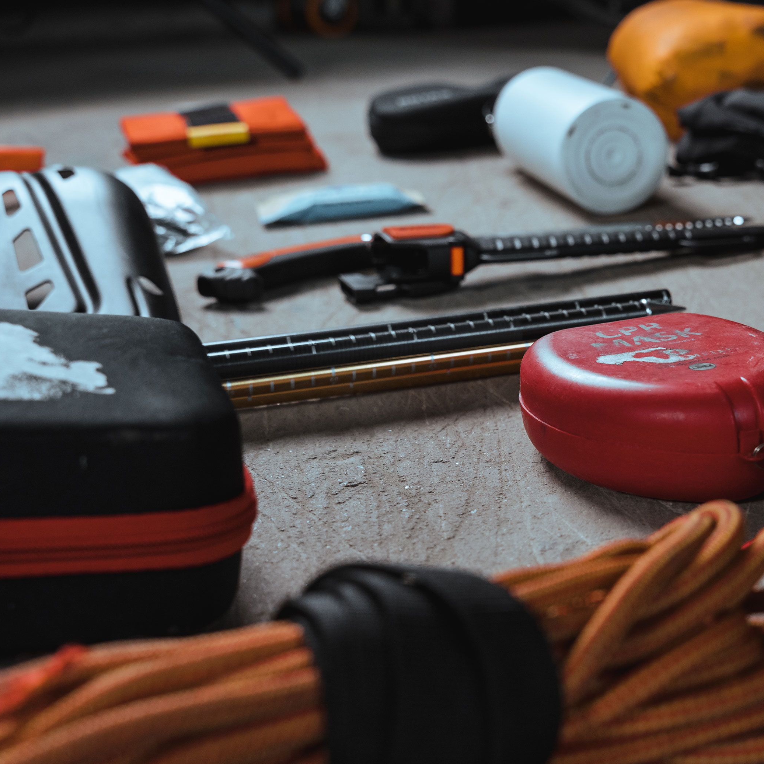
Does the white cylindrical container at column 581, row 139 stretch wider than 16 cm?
no
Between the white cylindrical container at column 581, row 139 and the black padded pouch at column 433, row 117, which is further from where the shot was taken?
the black padded pouch
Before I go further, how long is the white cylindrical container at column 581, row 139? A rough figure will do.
approximately 14 cm
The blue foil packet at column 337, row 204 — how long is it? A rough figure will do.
approximately 13 cm
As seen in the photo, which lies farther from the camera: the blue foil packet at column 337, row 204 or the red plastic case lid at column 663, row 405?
the blue foil packet
